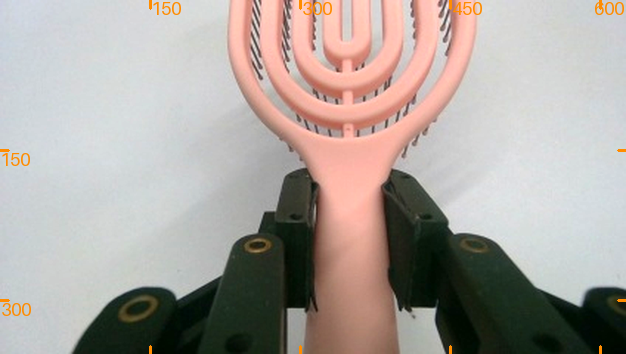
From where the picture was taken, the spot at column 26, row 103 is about 190 mm away.
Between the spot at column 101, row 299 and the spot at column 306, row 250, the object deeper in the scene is the spot at column 101, row 299.
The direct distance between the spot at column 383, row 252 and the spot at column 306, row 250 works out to 23 mm.
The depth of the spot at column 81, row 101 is 190 mm.
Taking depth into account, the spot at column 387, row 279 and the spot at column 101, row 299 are 131 mm apart.
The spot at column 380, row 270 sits 82 mm from the camera.
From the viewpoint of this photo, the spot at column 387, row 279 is 81 mm away.
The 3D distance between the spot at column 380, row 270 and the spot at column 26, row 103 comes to 228 mm.
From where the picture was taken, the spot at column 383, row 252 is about 84 mm away.
